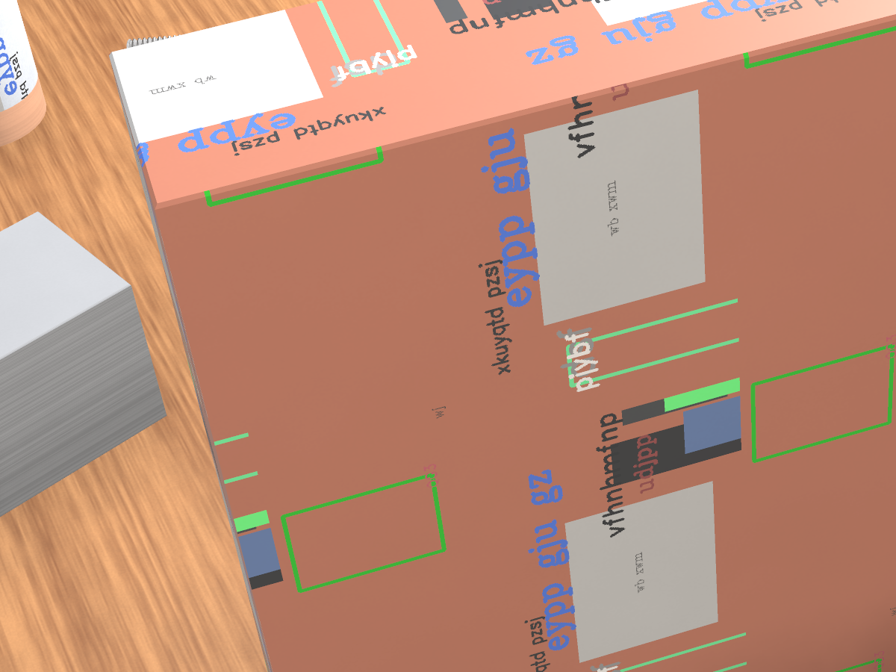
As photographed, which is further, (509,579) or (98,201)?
(98,201)

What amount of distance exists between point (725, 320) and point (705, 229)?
28mm

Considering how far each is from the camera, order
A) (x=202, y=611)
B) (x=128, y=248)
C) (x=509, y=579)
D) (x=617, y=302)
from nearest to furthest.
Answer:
(x=617, y=302), (x=509, y=579), (x=202, y=611), (x=128, y=248)

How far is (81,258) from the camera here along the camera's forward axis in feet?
2.144

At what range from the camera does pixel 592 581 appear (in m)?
0.504

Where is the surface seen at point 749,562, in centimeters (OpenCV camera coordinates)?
(7.6, 5.7, 51.6)

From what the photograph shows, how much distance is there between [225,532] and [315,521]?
0.173 meters

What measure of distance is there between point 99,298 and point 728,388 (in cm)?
23.8

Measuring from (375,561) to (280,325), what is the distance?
7.7 centimetres

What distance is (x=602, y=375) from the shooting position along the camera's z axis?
46.3cm

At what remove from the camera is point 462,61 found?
42.8 cm

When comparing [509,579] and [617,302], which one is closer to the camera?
[617,302]

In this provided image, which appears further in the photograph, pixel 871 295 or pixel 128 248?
pixel 128 248

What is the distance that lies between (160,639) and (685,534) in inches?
7.04

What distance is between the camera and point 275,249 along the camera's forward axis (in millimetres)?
416

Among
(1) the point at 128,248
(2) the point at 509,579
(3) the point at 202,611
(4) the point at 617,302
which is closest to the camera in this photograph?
(4) the point at 617,302

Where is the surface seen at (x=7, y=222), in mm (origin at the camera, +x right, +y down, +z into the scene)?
(-166, -43, 771)

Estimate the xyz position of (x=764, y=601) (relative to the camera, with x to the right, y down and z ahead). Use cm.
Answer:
(8.2, 6.8, 52.8)

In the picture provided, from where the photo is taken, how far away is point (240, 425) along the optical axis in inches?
17.41

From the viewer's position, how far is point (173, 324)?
0.714 m

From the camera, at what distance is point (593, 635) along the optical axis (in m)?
0.517

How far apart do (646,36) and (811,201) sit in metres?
0.054

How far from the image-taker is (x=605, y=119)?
419 mm
